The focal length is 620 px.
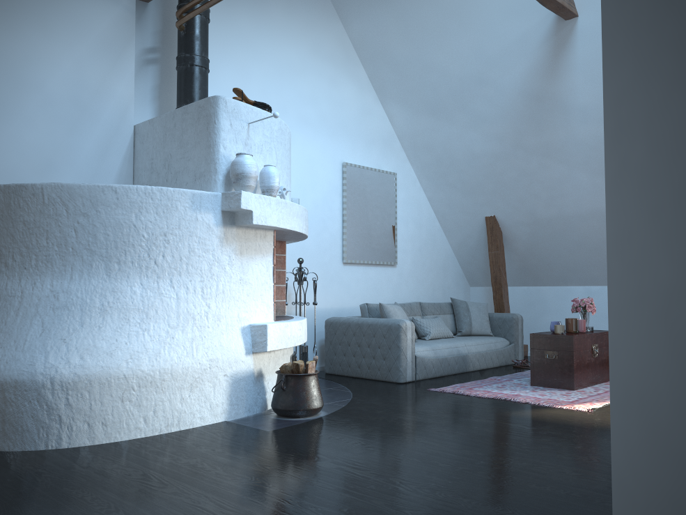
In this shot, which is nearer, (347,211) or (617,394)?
(617,394)

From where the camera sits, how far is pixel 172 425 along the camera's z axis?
3.93 m

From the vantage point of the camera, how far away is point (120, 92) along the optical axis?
518 cm

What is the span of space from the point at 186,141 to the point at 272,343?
1661 mm

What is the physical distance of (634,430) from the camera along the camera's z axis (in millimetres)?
823

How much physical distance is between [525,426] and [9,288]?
343cm

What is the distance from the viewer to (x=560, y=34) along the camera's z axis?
239 inches

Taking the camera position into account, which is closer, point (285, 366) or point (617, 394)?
point (617, 394)

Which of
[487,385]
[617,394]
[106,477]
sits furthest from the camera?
[487,385]

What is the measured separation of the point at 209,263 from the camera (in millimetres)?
4314

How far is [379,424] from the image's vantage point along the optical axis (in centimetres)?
414

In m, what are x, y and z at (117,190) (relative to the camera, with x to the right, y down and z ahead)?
(-1.47, -0.44, 4.04)

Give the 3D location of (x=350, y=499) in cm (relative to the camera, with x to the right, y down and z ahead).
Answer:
(3, 104, 265)

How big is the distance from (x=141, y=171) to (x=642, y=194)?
192 inches

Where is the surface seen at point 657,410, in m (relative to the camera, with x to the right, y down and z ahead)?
(0.39, 0.19, 0.76)

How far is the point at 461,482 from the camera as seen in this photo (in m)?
2.87

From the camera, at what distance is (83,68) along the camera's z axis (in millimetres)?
4977

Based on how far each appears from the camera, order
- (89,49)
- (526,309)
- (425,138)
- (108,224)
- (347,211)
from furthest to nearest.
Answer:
1. (526,309)
2. (425,138)
3. (347,211)
4. (89,49)
5. (108,224)

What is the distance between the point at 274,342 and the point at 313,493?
1.92 m

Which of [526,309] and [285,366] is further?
[526,309]

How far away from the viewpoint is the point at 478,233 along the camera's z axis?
836cm

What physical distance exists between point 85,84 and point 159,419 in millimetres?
2798

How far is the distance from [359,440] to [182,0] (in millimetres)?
4037
